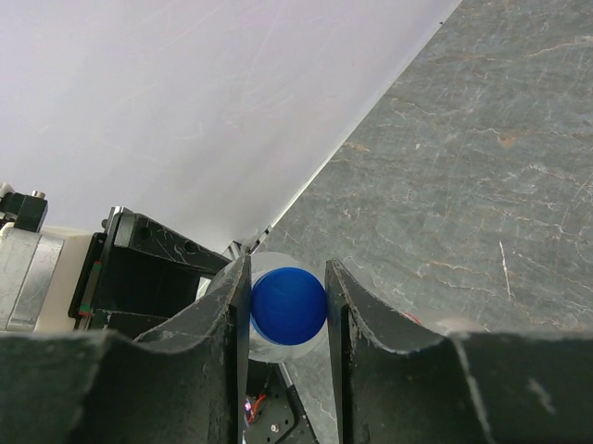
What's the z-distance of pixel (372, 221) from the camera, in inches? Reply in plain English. The depth is 21.6 in.
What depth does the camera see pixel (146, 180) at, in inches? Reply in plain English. 25.8 in or so.
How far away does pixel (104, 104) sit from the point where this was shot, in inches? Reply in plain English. I'd say 22.1 in.
